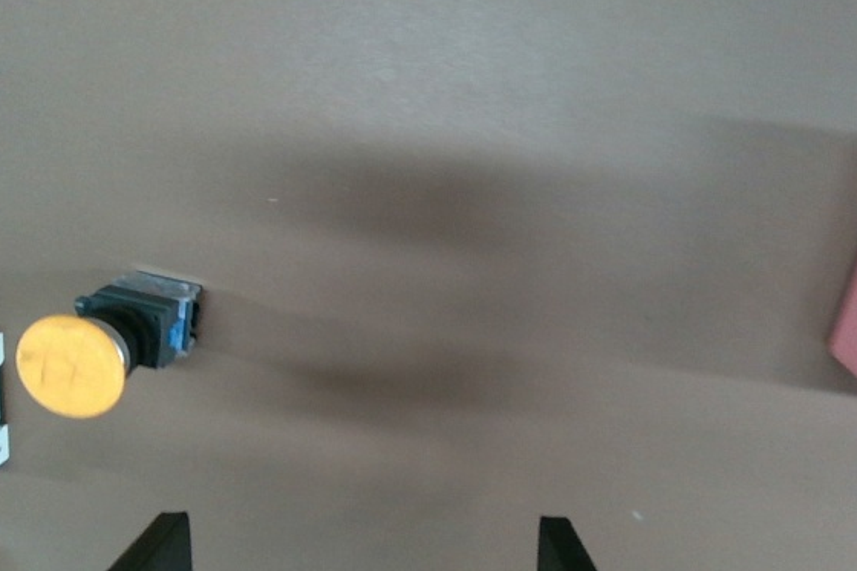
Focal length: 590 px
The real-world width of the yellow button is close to 4 cm.
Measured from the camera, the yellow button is 21 cm away.
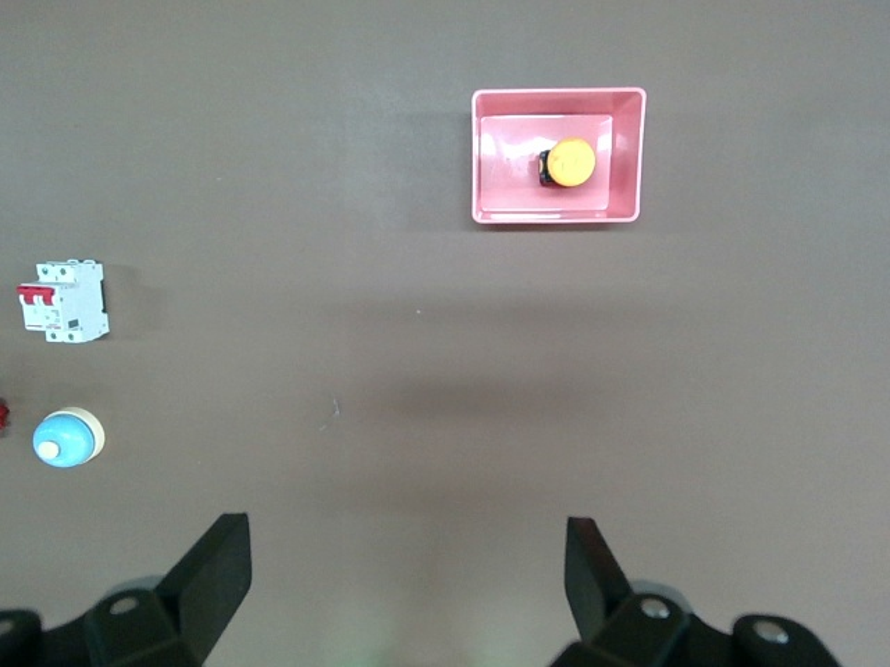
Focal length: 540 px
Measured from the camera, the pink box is 51 cm away.
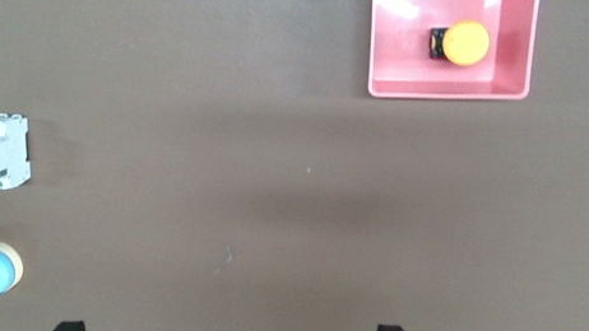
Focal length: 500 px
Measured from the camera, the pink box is 50 cm away.
